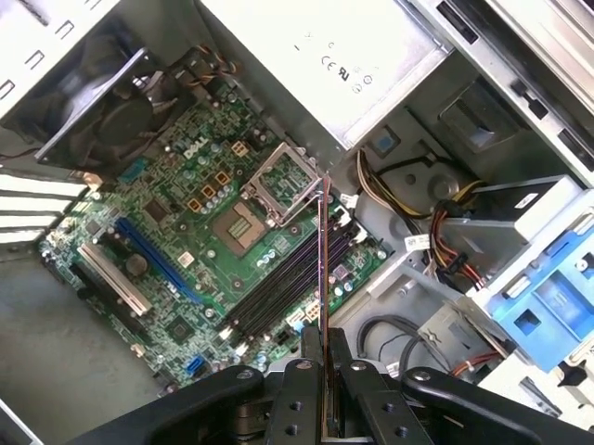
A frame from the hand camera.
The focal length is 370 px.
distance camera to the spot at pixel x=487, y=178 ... 31 cm.
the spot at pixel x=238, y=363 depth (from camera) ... 35 cm.
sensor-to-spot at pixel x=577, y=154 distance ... 19 cm.
